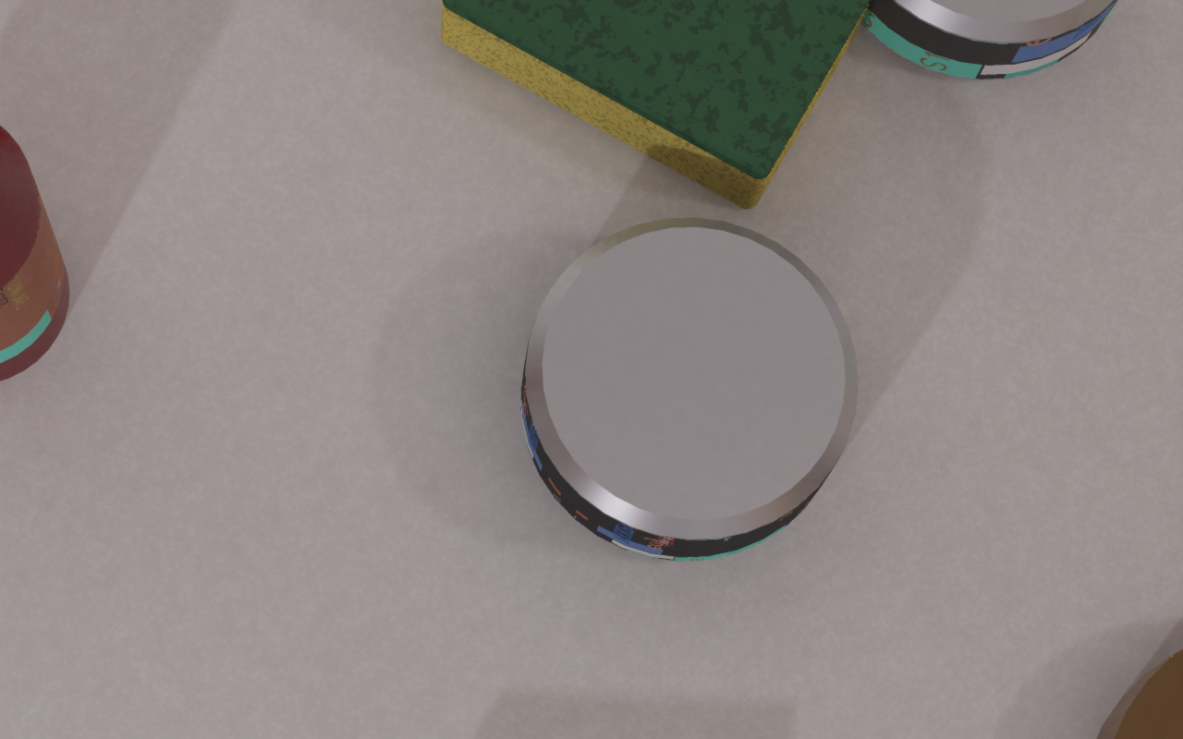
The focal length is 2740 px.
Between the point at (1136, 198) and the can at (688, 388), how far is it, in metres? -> 0.148 m
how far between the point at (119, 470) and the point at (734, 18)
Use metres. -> 0.200 m
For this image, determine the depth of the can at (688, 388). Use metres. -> 0.690 m
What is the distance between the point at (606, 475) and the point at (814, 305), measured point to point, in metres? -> 0.070 m
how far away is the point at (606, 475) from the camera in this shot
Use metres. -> 0.682 m
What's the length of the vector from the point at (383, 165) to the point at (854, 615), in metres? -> 0.174 m
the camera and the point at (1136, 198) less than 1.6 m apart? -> Yep
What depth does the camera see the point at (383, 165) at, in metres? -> 0.737 m
